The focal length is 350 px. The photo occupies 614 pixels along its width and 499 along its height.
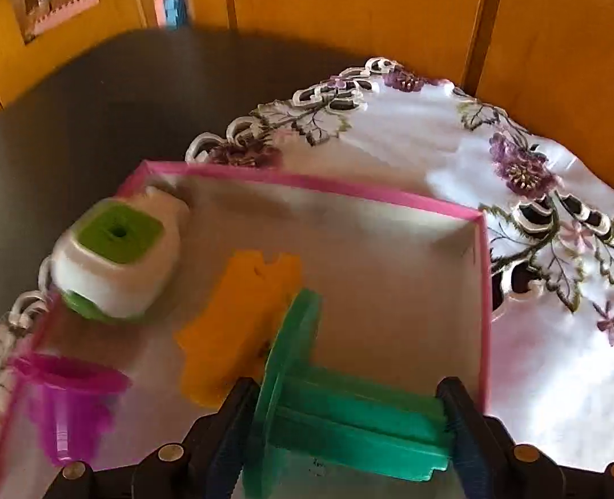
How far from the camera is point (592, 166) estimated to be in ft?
0.826

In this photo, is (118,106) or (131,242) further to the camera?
(118,106)

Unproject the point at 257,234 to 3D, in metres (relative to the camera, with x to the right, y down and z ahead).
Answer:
(-0.026, -0.008, 0.182)

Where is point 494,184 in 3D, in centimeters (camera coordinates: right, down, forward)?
(11.9, -4.5, 20.1)

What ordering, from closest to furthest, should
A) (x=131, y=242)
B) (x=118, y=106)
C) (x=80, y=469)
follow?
1. (x=80, y=469)
2. (x=131, y=242)
3. (x=118, y=106)

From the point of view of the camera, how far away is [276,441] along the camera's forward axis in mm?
92

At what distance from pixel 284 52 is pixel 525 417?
41.4cm

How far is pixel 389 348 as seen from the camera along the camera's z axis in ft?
0.457

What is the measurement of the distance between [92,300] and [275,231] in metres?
0.097

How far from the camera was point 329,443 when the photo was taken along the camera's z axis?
90mm

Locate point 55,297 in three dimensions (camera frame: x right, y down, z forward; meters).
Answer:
(-0.124, 0.019, 0.139)

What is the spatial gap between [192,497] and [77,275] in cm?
10.0

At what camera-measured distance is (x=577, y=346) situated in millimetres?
132

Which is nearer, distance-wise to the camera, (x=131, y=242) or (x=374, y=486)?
(x=374, y=486)

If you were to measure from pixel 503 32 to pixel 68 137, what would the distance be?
0.443m

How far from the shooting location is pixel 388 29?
0.327 m

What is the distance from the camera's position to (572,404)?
115mm

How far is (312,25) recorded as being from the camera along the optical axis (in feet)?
1.276

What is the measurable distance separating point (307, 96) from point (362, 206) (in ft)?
0.511

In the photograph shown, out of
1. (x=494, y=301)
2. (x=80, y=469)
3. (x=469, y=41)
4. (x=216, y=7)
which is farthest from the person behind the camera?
(x=216, y=7)

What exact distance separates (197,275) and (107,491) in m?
0.118

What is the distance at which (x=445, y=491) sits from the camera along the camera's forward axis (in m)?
0.094

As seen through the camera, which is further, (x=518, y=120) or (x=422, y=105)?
(x=518, y=120)
